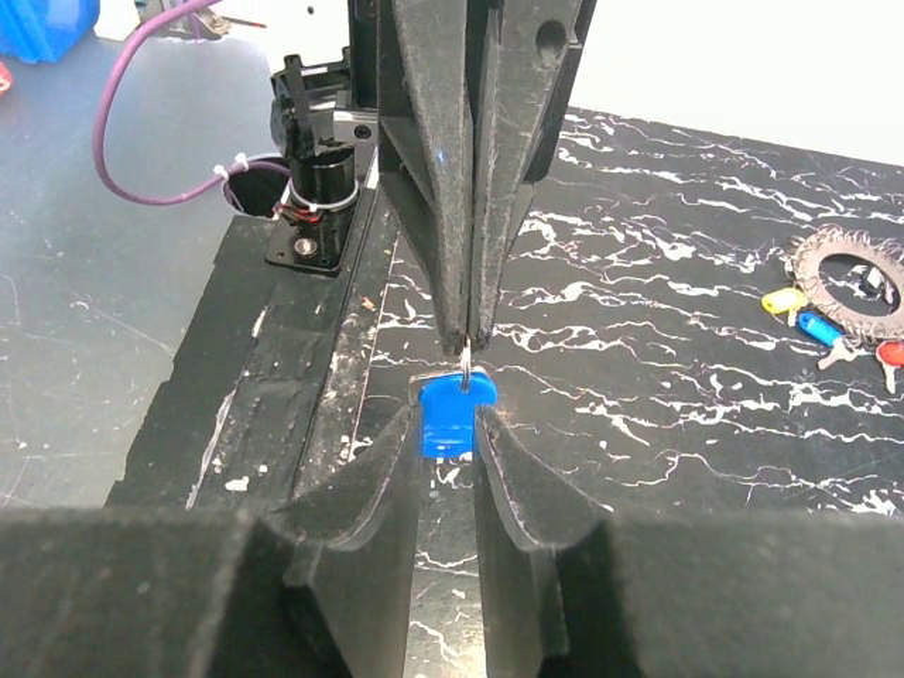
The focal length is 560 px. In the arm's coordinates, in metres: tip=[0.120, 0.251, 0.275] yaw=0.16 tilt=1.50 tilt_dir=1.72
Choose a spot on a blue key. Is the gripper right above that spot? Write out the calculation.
Blue key: pixel (447, 408)
Where the gripper would land: (445, 423)
Gap right in the picture ≈ 0.001 m
Gap up in the picture ≈ 0.004 m
Picture right, in the arm's axes = (cos(yaw), sin(yaw)) = (cos(0.16), sin(0.16)) = (0.987, 0.159)
Picture up, in the arm's axes = (-sin(yaw), cos(yaw)) = (-0.159, 0.987)
Move = gap right × picture right + gap up × picture up = 0.001 × (0.987, 0.159) + 0.004 × (-0.159, 0.987) = (0.000, 0.004) m
Goal = tip + move = (0.120, 0.251) + (0.000, 0.004) = (0.120, 0.255) m
Distance to move = √(0.000² + 0.004²) = 0.004 m
Lined up (within 0.02 m)? 0.004 < 0.02, so yes
